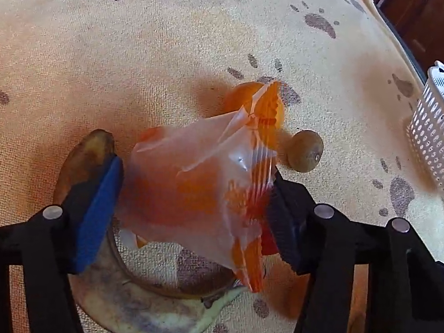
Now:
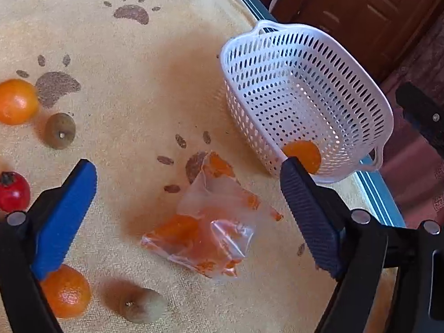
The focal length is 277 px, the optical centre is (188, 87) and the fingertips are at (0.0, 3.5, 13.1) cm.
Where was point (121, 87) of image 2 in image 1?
[335, 105]
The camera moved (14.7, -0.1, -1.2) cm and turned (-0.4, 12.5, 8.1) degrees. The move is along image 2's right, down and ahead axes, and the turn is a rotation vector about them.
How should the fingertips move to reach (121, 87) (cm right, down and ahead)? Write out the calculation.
Match in image 1: (335, 105)
Lens distortion: too large to triangulate
Depth ~ 26.4 cm
Right of the camera = (x - centre x) * depth / focal length = (121 - 188) * 26.4 / 277 = -6.4 cm
Down from the camera = (y - centre y) * depth / focal length = (87 - 87) * 26.4 / 277 = 0.0 cm
Offset = (right, down, depth) - fingertips = (-6.4, 0.0, 26.4) - (0.0, 3.5, 13.1) = (-6.4, -3.5, 13.3) cm
Between the fingers? no
